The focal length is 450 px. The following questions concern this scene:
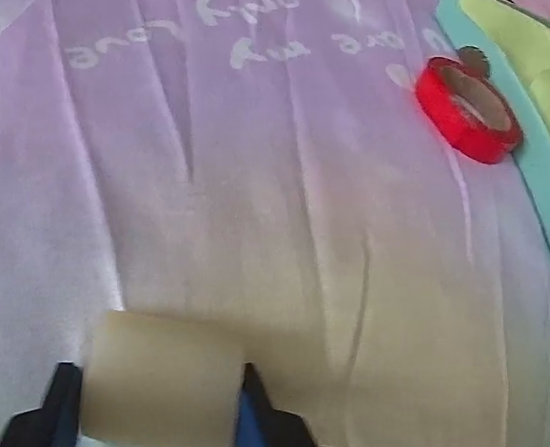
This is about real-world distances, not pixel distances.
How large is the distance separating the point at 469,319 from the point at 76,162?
0.149 meters

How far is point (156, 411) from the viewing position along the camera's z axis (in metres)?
0.100

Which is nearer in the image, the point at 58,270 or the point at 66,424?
the point at 66,424

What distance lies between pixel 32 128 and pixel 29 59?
0.038 metres

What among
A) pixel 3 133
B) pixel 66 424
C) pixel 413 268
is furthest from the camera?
pixel 413 268

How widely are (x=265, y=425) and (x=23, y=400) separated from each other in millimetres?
64

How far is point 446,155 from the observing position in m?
0.192

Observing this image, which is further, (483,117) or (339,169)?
(483,117)

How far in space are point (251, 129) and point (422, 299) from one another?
0.086m

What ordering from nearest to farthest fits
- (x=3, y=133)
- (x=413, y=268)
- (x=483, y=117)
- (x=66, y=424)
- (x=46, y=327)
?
(x=66, y=424) → (x=46, y=327) → (x=3, y=133) → (x=413, y=268) → (x=483, y=117)

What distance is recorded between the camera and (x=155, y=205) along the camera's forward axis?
0.452 ft

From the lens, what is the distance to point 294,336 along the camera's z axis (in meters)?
0.132

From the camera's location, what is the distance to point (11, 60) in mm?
149

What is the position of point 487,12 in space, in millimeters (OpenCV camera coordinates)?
(131, -120, 222)

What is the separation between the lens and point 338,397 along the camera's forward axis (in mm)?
127

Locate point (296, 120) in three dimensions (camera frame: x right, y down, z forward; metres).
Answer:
(0.010, -0.040, 0.174)

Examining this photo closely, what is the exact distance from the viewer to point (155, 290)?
12.5cm

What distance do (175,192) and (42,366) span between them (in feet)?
0.221

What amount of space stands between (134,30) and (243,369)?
0.475 feet

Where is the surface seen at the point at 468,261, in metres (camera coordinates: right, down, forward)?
(0.078, 0.013, 0.168)

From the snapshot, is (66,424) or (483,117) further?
(483,117)

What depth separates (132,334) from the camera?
0.107 metres

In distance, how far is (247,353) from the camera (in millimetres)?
125
